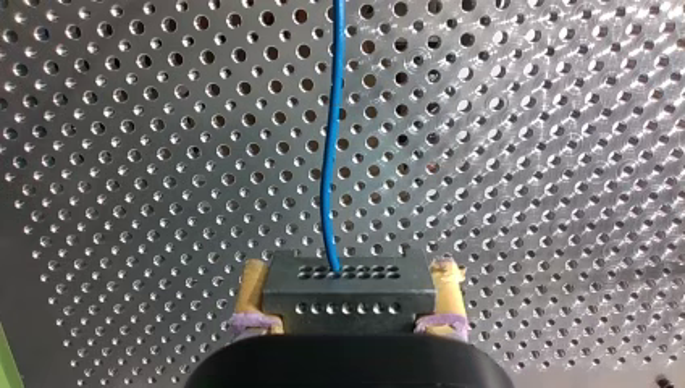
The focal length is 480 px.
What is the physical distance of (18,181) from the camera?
335mm

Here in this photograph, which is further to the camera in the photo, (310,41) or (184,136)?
(184,136)

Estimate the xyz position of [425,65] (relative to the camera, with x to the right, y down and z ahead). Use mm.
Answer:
(50, -88, 301)

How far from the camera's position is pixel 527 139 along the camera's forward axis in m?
0.317

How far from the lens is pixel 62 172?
332mm

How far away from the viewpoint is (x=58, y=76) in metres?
0.307

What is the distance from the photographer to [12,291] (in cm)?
37.0

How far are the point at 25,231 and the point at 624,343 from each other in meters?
0.455

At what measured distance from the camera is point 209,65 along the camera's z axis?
0.304 metres

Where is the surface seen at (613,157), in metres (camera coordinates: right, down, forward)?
(0.179, -0.033, 0.325)

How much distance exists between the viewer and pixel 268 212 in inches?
13.46

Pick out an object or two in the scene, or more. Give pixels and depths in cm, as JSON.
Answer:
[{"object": "black connector", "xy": [348, 291], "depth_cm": 12.0}, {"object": "perforated table", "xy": [121, 122], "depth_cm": 31.8}]

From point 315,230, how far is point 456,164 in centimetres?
10.8

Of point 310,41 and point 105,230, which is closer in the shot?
point 310,41

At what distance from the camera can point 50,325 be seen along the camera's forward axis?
0.382m

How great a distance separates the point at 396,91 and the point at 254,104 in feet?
0.299

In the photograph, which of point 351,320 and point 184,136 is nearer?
point 351,320

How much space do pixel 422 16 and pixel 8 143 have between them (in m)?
0.281
